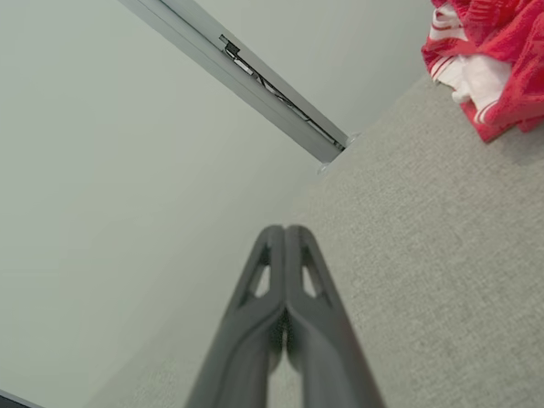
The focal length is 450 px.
Is the surface at (228, 161) at less than 40 centimeters from the camera? True or false?
false
Depth difference? the surface at (276, 185) vs. the surface at (486, 369).
61.8 centimeters
Who is nearer to the camera, the surface at (56, 38) or the surface at (416, 266)?
the surface at (416, 266)
What's the distance to the surface at (183, 327) from the camera position?
49.7 centimeters
Is distance camera to the surface at (325, 54) smaller than 30 centimeters? True or false?
false
Roughly how far is the surface at (486, 369) from the surface at (183, 327) in the actual scene?
37.1 centimeters
Quick check: how far is the surface at (56, 38) from the surface at (228, 161)?
31.3 centimeters
